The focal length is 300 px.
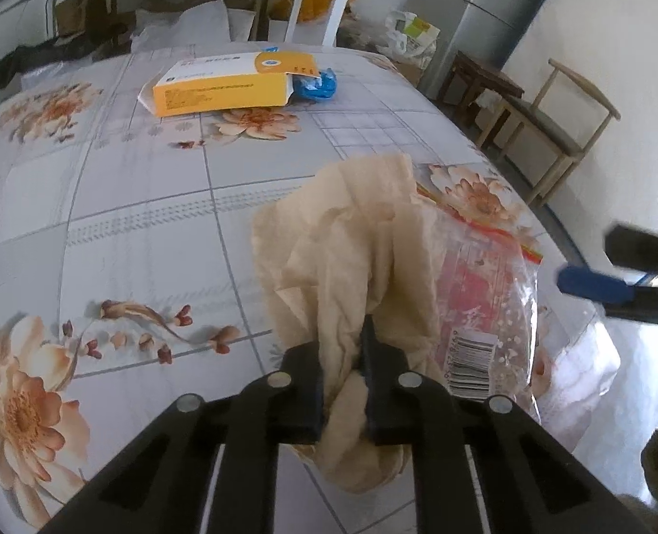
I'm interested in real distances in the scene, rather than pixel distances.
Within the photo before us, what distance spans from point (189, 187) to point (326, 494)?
0.178 m

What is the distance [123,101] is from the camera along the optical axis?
207 millimetres

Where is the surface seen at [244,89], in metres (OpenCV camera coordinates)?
(-0.070, -0.140, 0.199)

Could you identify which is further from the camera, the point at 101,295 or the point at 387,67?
the point at 387,67

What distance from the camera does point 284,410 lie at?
2.79 inches

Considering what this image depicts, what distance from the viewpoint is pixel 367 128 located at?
9.91 inches

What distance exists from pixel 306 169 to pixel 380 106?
0.158m

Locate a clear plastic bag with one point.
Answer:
(483,302)

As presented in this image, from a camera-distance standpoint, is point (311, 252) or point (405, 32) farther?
point (405, 32)

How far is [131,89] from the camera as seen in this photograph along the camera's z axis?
0.222 meters

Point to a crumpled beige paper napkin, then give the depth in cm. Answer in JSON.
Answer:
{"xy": [344, 259], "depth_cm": 11.2}

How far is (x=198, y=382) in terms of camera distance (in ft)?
0.350

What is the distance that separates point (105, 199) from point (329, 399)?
173 mm

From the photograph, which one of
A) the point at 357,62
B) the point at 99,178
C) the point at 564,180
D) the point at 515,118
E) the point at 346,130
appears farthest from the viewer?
the point at 515,118

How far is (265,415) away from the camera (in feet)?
0.213

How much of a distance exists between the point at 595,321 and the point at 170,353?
1.040 ft

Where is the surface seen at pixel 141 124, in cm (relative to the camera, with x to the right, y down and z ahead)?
(-16.0, -11.7, 19.1)

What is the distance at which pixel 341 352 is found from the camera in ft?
0.320

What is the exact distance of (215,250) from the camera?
0.473 feet
